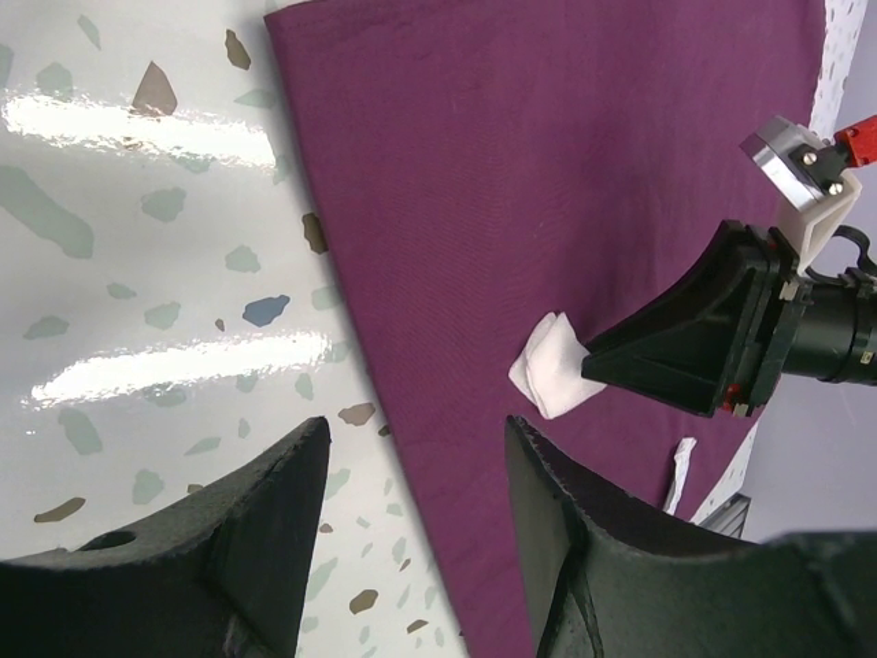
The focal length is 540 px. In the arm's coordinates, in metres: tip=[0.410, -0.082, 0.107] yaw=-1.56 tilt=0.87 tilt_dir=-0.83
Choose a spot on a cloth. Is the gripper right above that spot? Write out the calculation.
Cloth: at (417, 454)
Where the gripper would land: (268, 340)
Gap right in the image ~ 0.074 m
Gap up in the image ~ -0.079 m
Image right, in the arm's axes = (cos(yaw), sin(yaw)) = (cos(-1.56), sin(-1.56)) = (0.011, -1.000)
Image up, in the arm's axes = (-sin(yaw), cos(yaw)) = (1.000, 0.011)
Move = gap right * image right + gap up * image up = 0.074 * (0.011, -1.000) + (-0.079) * (1.000, 0.011) = (-0.078, -0.075) m
Goal = tip + move = (0.410, -0.082) + (-0.078, -0.075) = (0.332, -0.157) m
Distance to move = sqrt((-0.078)**2 + (-0.075)**2) = 0.108 m
Lined up (within 0.02 m)? 0.108 >= 0.02, so no
